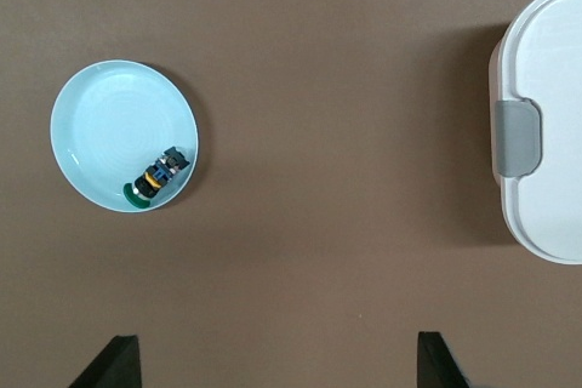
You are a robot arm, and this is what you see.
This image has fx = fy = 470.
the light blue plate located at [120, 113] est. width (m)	0.185
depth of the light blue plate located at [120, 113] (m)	0.573
